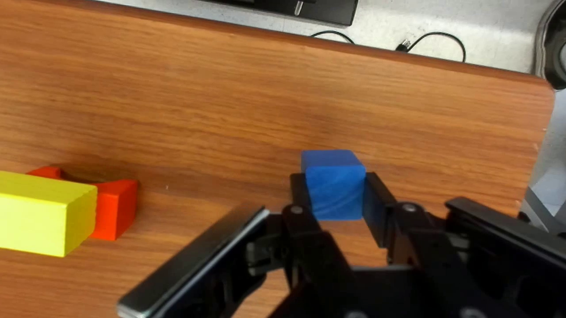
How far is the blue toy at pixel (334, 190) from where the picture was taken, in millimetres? 171 millimetres or so.
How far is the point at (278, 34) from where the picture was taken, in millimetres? 206 millimetres or so.
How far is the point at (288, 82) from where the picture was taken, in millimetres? 208 millimetres or so.
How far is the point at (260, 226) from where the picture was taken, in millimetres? 117 millimetres or so.
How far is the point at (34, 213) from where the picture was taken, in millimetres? 158 millimetres or so.
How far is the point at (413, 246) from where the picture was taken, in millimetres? 98 millimetres or so.
